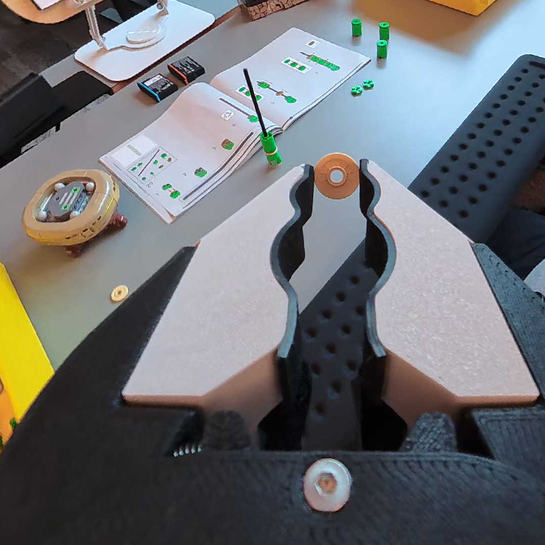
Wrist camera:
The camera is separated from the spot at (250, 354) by 7.6 cm.
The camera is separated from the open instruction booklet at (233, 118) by 55.0 cm.
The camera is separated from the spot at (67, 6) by 55.8 cm.
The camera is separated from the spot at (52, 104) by 66.2 cm.
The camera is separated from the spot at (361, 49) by 58.6 cm.
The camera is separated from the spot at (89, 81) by 69.8 cm.
